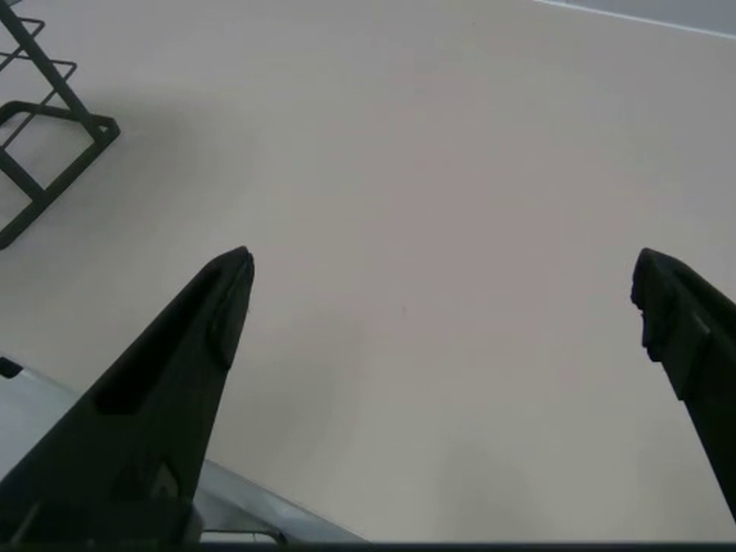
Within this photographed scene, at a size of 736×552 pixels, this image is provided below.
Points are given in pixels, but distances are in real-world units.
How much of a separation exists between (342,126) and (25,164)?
24.9 cm

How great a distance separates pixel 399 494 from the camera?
22.5cm

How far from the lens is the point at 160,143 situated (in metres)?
0.390

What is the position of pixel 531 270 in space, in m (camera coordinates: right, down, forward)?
(0.092, -0.003, 0.275)

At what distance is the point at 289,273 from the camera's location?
0.993 ft

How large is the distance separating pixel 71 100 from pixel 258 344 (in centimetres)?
24.9

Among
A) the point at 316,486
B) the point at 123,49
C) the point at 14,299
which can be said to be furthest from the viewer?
the point at 123,49

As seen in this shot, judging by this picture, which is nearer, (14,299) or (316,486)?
(316,486)

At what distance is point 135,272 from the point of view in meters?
0.325

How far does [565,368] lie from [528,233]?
86 mm

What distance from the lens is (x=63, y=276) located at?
1.093 feet

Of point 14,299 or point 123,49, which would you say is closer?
point 14,299

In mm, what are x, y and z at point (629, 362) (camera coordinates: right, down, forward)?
(129, 43, 237)

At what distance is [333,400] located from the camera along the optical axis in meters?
0.255

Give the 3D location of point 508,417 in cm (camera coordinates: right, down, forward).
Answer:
(6.7, 6.8, 23.4)

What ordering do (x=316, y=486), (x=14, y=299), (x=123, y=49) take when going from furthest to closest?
(x=123, y=49), (x=14, y=299), (x=316, y=486)

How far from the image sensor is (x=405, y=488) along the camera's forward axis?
0.740ft

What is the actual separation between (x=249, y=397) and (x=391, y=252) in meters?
0.113

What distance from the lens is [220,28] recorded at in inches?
18.39

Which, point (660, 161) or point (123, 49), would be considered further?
point (123, 49)

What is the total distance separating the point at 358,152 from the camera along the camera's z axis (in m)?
0.349

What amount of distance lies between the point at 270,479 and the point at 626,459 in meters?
0.164

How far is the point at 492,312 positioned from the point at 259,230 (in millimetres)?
155
